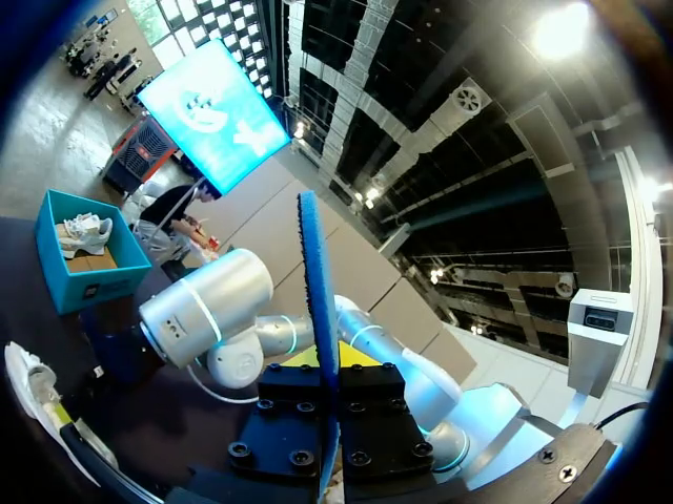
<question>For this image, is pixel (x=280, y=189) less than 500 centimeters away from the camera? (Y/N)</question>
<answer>Y</answer>
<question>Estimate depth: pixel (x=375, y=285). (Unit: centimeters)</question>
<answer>About 210.7 centimeters.</answer>
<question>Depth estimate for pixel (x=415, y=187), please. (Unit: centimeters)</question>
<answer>Around 665.5 centimeters.</answer>
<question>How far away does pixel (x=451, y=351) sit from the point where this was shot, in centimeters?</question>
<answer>Roughly 207.4 centimeters.</answer>
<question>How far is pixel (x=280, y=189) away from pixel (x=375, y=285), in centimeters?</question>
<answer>roughly 146.0 centimeters</answer>
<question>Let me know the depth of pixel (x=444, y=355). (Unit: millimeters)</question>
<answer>I'd say 2054 millimeters.</answer>
